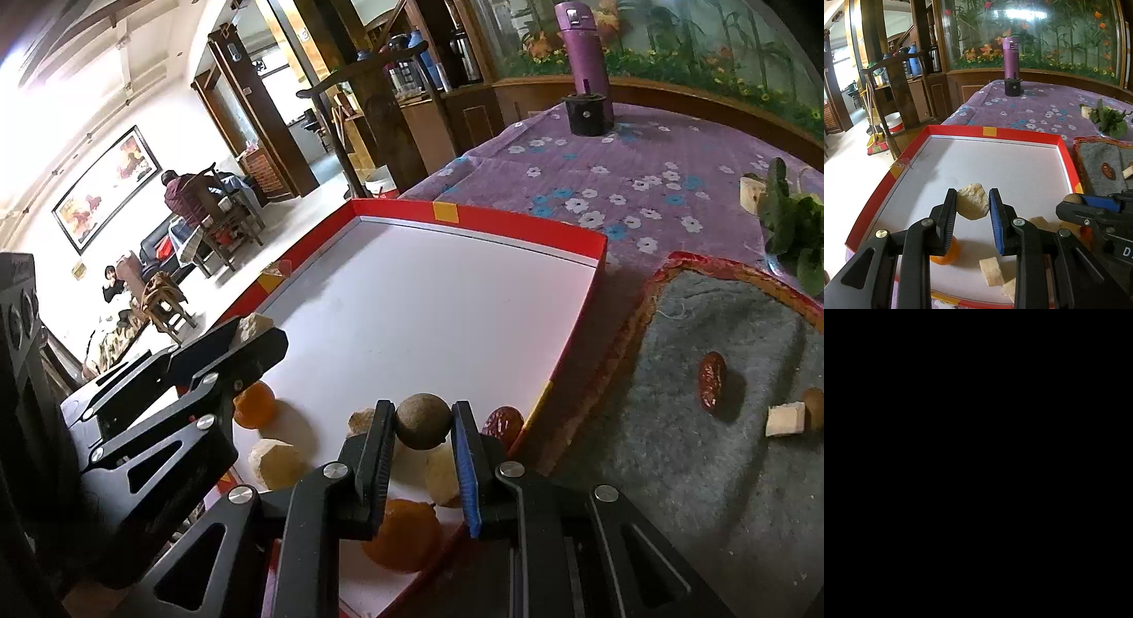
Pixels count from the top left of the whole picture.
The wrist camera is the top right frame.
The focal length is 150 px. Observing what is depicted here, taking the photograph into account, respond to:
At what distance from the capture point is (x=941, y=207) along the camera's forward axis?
0.097m

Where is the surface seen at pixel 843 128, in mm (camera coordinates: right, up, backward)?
(-3004, 583, -2410)

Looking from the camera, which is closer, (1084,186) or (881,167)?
(1084,186)

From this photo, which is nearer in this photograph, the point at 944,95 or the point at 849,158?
the point at 944,95

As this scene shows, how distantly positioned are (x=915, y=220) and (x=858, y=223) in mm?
76

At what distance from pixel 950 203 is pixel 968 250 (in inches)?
3.05

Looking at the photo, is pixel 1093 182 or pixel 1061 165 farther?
pixel 1061 165

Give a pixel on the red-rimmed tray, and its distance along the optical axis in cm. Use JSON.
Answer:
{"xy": [998, 133], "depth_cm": 28.1}

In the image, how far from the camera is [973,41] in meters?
1.140

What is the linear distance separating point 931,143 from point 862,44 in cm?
204.6

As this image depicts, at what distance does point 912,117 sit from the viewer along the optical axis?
966 millimetres

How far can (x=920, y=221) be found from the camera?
3.02 inches

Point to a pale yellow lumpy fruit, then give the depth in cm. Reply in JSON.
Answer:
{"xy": [973, 203], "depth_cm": 11.1}

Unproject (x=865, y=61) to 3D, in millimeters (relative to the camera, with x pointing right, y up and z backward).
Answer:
(-1404, 1169, -1262)

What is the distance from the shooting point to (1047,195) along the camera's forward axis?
0.614 feet

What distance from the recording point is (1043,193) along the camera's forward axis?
0.190 meters

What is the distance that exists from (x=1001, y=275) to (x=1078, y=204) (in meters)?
0.089

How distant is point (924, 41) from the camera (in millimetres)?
1193

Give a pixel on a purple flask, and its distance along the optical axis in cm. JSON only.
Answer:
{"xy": [1011, 60], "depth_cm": 51.3}

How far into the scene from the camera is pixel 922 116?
1432mm
